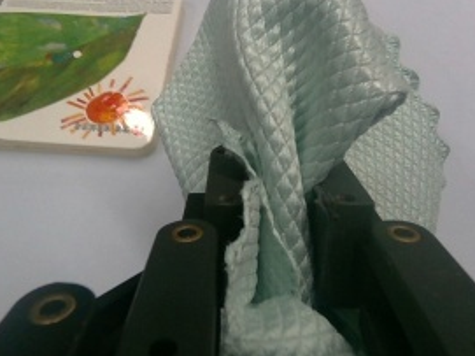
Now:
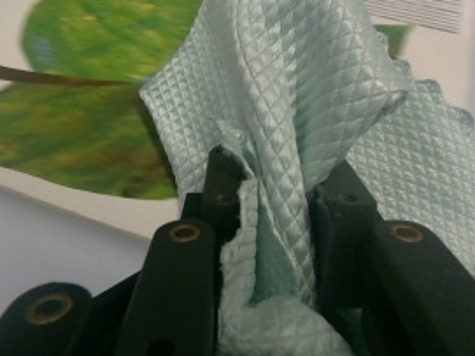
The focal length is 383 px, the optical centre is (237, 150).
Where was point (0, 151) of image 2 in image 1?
out of view
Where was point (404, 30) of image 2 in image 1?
[143, 17]
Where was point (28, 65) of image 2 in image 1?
out of view
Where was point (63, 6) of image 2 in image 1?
out of view
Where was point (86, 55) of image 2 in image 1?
out of view
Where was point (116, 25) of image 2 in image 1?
out of view
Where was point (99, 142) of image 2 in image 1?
out of view
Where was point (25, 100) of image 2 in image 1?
out of view
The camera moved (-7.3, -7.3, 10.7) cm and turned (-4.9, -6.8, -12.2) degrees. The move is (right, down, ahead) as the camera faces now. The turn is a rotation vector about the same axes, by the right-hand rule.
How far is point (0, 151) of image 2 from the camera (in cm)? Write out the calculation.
In image 1: out of view, so can't triangulate
Depth by eye ≈ 11.9 cm
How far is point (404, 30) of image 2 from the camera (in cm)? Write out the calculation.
In image 1: (143, 17)
Lens distortion: small
Corrected for the turn = (143, 17) rotated by (4.9, 6.8, 12.2) degrees = (221, -31)
Disparity in x = 221 - 404 = -183 px
Pixels from centre = 221 - 237 = -16 px
Depth = (focal length · move right - pixels from centre · move ahead) / disparity = (383 · (-7.3) - (-16) · 10.7) / (-183) = (-2795.9 - (-171.2)) / (-183) = -2624.7 / (-183) = 14.3 cm
